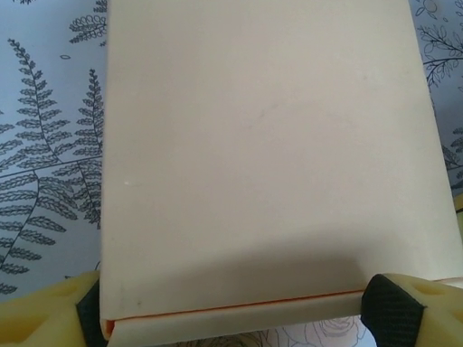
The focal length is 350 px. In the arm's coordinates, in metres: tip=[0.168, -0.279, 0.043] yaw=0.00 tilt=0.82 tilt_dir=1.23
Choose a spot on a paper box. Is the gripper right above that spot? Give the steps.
Paper box: at (266, 125)
Spot straight below the gripper: (248, 290)
Error right in the image ≈ 0.003 m
Error up in the image ≈ 0.044 m
Image right, in the arm's axes = (cos(yaw), sin(yaw)) = (cos(0.00), sin(0.00)) = (1.000, 0.000)
Image up, in the arm's axes = (-sin(yaw), cos(yaw)) = (0.000, 1.000)
Move = error right × image right + error up × image up = 0.003 × (1.000, 0.000) + 0.044 × (0.000, 1.000) = (0.003, 0.044) m
Goal = tip + move = (0.168, -0.279) + (0.003, 0.044) = (0.171, -0.235) m
Length of the move = √(0.003² + 0.044²) = 0.044 m
Lined up (within 0.02 m)? 0.044 ≥ 0.02, so no
